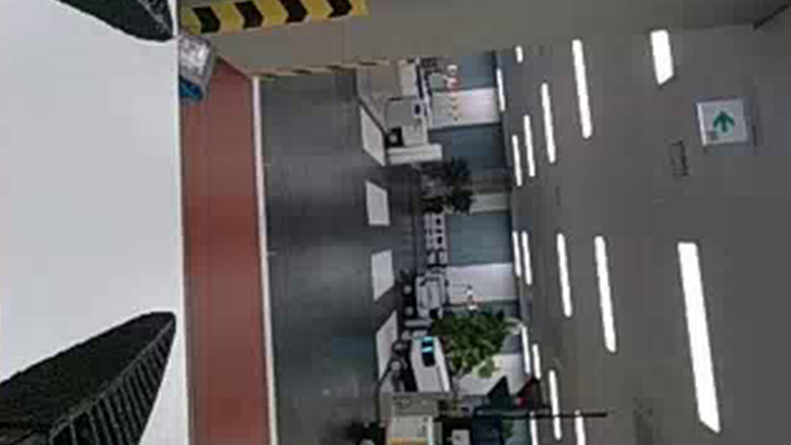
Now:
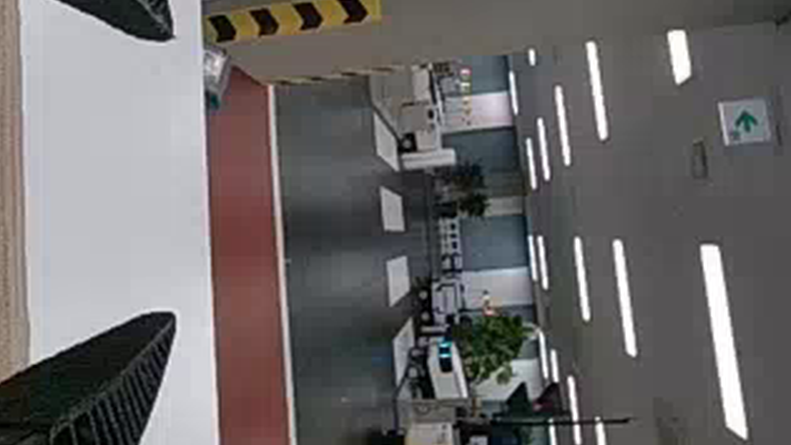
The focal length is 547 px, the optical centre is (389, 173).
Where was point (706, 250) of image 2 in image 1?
[684, 248]
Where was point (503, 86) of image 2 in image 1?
[490, 83]
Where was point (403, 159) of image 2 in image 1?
[389, 154]
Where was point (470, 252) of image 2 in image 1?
[455, 247]
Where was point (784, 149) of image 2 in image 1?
[760, 149]
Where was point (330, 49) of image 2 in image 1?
[315, 42]
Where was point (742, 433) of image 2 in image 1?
[713, 424]
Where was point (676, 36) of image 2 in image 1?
[660, 36]
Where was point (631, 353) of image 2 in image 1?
[611, 348]
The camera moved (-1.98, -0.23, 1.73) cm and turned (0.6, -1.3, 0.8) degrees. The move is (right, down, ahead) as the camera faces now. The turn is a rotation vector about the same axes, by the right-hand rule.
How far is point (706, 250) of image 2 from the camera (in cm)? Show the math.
In image 1: (684, 248)
Lens distortion: small
Without the rotation = (684, 248) rotated by (-0.6, 1.3, -0.8) degrees = (702, 251)
Shift in x = 702 − 706 = -4 px, too small to triangulate
Depth by eye ≈ 375.5 cm
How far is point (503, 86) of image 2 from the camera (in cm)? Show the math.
In image 1: (490, 83)
Lens distortion: small
Without the rotation = (490, 83) rotated by (-0.6, 1.3, -0.8) degrees = (501, 87)
Shift in x = 501 − 503 = -2 px, too small to triangulate
Depth by eye ≈ 1068.6 cm
